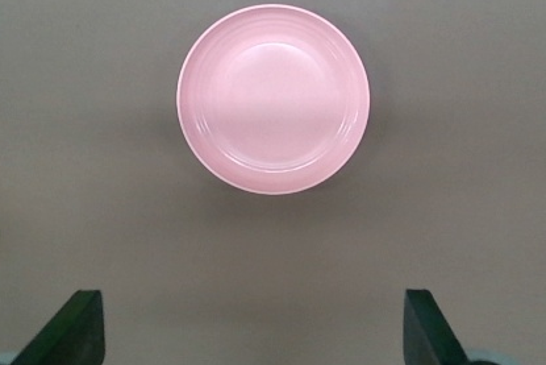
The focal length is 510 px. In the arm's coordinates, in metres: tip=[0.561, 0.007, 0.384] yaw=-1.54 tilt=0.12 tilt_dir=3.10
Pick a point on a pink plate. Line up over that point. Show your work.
Pink plate: at (274, 98)
Going straight down, the gripper lands at: (280, 91)
Gap right in the picture ~ -0.006 m
Gap up in the picture ~ -0.007 m
Picture right, in the arm's axes = (cos(yaw), sin(yaw)) = (cos(-1.54), sin(-1.54)) = (0.031, -1.000)
Picture up, in the arm's axes = (-sin(yaw), cos(yaw)) = (1.000, 0.031)
Move = gap right * picture right + gap up * picture up = -0.006 * (0.031, -1.000) + (-0.007) * (1.000, 0.031) = (-0.007, 0.006) m
Target = tip + move = (0.561, 0.007) + (-0.007, 0.006) = (0.554, 0.013) m
Distance to move = sqrt((-0.007)**2 + 0.006**2) = 0.009 m
Lined up already (within 0.02 m)? 0.009 < 0.02, so yes
